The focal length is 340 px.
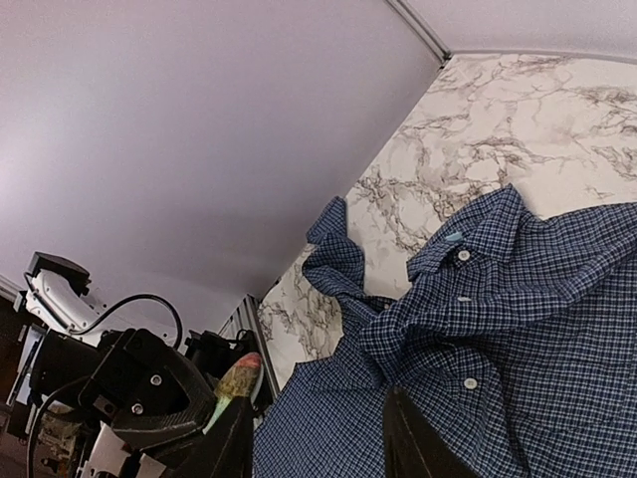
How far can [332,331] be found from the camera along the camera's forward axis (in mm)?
504

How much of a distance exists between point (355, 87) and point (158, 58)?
0.402 meters

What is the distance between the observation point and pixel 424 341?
27.9 cm

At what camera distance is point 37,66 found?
17.92 inches

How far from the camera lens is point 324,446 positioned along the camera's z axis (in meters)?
0.384

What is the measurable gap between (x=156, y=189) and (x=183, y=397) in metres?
0.547

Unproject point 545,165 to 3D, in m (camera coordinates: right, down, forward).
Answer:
(0.286, -0.086, 0.342)

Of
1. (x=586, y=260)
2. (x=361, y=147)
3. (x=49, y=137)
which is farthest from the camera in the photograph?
(x=361, y=147)

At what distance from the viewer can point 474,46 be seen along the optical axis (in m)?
0.572

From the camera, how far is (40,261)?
37.0 centimetres

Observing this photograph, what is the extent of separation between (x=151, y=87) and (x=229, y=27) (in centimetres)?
18.4

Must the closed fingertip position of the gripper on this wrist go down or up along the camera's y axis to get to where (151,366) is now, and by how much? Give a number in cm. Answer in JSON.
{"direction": "down", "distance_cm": 2.9}

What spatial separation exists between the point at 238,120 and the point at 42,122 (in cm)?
40.6

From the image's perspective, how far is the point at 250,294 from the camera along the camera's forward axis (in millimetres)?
793

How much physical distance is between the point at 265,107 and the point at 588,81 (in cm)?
56.2

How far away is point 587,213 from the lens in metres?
0.271

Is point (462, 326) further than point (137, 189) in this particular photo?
No

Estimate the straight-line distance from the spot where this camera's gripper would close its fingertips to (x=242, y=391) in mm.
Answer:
47

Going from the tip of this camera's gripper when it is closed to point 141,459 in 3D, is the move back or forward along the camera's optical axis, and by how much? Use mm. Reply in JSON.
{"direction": "forward", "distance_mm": 78}

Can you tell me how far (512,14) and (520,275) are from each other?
44.0 cm

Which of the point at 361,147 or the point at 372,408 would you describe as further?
the point at 361,147

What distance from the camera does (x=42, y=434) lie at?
199.2 cm

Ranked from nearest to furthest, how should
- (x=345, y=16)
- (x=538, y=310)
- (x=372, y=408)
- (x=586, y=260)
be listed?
1. (x=538, y=310)
2. (x=586, y=260)
3. (x=372, y=408)
4. (x=345, y=16)

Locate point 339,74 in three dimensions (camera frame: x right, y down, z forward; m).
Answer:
(0.061, -0.335, 0.653)

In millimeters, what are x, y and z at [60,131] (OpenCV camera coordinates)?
(-487, -204, 524)

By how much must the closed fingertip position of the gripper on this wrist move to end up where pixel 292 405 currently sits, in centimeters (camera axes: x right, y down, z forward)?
(-2.8, 20.3, 38.2)

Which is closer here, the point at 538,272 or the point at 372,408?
the point at 538,272
